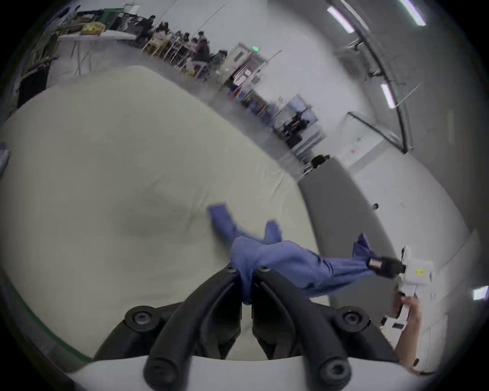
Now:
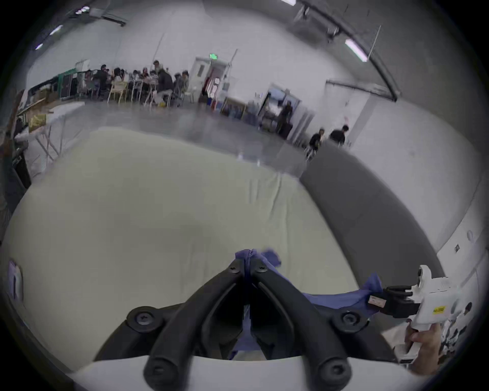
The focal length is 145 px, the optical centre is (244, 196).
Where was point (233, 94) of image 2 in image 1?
[259, 89]
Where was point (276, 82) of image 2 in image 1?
[302, 94]
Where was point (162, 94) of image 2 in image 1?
[195, 63]
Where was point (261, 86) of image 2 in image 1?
[287, 93]
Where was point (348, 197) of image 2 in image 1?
[337, 208]
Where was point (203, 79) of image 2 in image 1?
[237, 65]
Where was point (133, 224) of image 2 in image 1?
[156, 151]
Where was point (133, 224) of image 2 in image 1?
[156, 152]
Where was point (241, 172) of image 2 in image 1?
[253, 155]
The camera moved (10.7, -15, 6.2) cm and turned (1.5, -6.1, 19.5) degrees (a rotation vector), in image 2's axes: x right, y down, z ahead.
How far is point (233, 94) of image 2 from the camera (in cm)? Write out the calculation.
In image 1: (259, 89)
Lens distortion: too large to triangulate
Depth by eye ≈ 517.9 cm
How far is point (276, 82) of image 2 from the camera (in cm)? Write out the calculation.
In image 1: (302, 94)
Lens distortion: too large to triangulate
Depth by eye ≈ 493.0 cm
